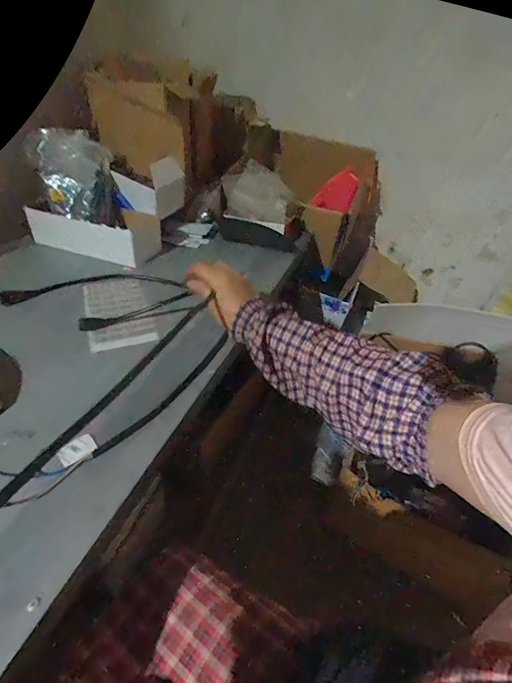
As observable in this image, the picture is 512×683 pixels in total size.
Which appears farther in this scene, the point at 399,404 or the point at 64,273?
the point at 64,273

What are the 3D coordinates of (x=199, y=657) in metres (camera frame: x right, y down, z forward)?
(-0.068, 0.384, 0.418)

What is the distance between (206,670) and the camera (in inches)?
16.09

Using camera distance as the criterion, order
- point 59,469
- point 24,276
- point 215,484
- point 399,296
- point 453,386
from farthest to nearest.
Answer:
point 399,296
point 24,276
point 215,484
point 59,469
point 453,386

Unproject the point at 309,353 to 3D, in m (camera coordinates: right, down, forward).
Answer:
(0.063, 0.014, 0.408)

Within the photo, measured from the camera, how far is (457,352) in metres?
0.967

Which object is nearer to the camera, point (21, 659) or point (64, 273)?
point (21, 659)

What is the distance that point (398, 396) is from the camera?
35.8 centimetres

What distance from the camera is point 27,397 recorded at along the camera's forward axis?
46.8 centimetres

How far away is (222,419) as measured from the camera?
532mm

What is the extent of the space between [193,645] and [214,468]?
0.210m

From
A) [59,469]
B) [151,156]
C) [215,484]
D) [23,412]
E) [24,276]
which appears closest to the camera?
[59,469]

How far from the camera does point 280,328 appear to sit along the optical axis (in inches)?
17.37

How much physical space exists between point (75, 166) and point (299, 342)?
0.712 metres

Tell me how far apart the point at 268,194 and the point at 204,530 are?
0.756 meters

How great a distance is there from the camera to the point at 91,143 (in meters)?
0.792

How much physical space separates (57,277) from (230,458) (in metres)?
0.620

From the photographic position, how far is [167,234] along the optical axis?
2.923 feet

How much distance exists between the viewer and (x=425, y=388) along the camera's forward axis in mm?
336

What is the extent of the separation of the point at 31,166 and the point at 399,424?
3.184 feet

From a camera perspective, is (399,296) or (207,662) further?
(399,296)

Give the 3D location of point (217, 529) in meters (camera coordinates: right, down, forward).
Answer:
(-0.057, 0.283, 0.518)

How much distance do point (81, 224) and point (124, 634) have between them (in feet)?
2.489
